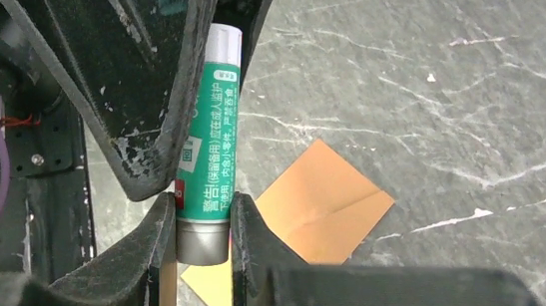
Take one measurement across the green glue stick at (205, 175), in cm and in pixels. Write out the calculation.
Actual size ≈ 7.5 cm
Edge pixels: (198, 265), (218, 23)
Size in the image = √((218 - 198)² + (265 - 23)²) = 243 px
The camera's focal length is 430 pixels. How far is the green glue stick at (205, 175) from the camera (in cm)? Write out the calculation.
Distance = focal length · actual size / size in the image = 430 · 7.5 / 243 = 13.3 cm
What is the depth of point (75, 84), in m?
0.12
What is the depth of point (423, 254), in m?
0.46
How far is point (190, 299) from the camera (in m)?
0.43
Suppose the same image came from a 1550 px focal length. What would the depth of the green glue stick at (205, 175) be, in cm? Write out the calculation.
Distance = focal length · actual size / size in the image = 1550 · 7.5 / 243 = 47.8 cm
